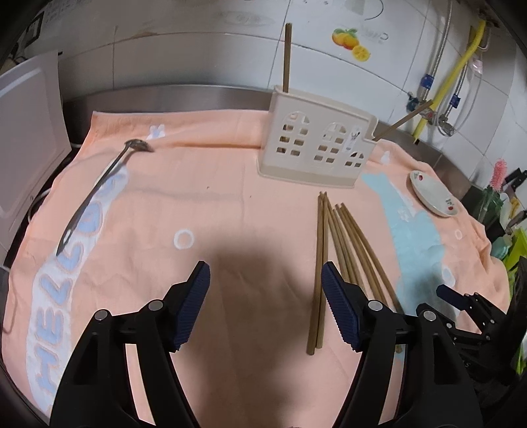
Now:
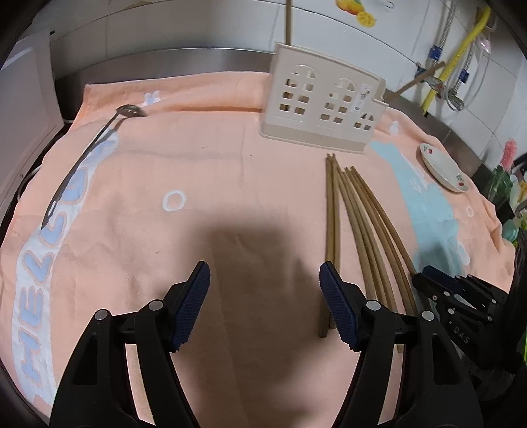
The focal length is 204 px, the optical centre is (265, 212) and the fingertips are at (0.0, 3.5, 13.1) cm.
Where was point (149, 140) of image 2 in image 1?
[157, 177]
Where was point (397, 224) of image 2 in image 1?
[381, 256]
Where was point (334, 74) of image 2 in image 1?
[327, 119]
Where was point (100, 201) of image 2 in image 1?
[115, 235]
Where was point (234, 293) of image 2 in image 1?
[237, 319]
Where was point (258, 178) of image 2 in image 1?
[256, 219]
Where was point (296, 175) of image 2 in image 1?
[291, 215]
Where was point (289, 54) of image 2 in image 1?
[286, 101]
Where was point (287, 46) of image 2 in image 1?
[284, 94]
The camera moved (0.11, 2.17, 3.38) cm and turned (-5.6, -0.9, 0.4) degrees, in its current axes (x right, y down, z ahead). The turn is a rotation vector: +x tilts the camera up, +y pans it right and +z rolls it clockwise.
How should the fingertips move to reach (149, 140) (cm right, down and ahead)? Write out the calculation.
Same point in image 1: (157, 177)
Lens distortion: too large to triangulate
Estimated depth: about 23.4 cm
Right of the camera: about -16.0 cm
Down from the camera: about -10.0 cm
From the fingertips = (right, down, depth) - fingertips = (-16.0, -10.0, 23.4) - (0.0, 3.5, 13.1) = (-16.0, -13.5, 10.3) cm
Between the fingers? no
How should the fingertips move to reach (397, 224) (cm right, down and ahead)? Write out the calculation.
Same point in image 1: (381, 256)
Lens distortion: too large to triangulate
Estimated depth: about 23.4 cm
Right of the camera: about 17.9 cm
Down from the camera: about 1.6 cm
From the fingertips = (right, down, depth) - fingertips = (17.9, 1.6, 23.4) - (0.0, 3.5, 13.1) = (17.9, -1.9, 10.3) cm
Between the fingers? no
